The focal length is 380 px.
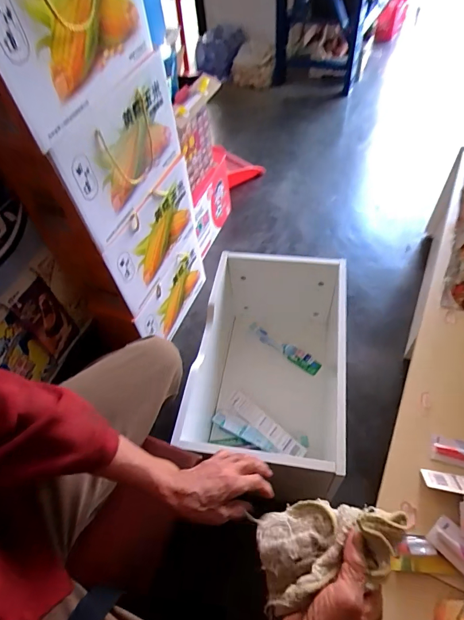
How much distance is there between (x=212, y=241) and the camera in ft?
4.254

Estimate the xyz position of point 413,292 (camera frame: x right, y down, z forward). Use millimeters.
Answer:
(546, -53, 1133)

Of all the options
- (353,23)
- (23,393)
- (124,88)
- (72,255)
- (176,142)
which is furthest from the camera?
(353,23)

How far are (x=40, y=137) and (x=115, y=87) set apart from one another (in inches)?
7.35

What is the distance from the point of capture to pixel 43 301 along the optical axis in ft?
2.594

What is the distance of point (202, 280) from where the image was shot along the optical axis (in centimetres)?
119.0

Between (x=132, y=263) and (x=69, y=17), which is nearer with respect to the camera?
(x=69, y=17)

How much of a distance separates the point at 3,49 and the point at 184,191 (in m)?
0.503

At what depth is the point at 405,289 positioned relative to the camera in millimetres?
1143

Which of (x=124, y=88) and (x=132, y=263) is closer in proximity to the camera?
(x=124, y=88)

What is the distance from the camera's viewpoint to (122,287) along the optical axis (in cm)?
81.1

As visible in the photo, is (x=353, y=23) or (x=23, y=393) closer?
(x=23, y=393)

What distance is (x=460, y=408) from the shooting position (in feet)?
2.136

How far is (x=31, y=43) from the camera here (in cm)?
46.7

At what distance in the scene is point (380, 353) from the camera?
100.3 cm

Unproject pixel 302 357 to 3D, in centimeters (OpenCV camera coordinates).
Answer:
(18.3, 12.3, 98.3)

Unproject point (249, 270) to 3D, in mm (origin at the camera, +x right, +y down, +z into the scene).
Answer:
(43, -98, 921)

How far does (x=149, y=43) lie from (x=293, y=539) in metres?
0.800

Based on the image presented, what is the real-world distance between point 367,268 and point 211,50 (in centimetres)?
133.2

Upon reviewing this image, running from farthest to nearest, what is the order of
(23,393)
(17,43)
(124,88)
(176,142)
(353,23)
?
1. (353,23)
2. (176,142)
3. (124,88)
4. (17,43)
5. (23,393)

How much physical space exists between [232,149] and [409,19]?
4.280ft

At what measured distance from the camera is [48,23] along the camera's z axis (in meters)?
0.478

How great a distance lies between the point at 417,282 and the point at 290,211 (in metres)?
0.485
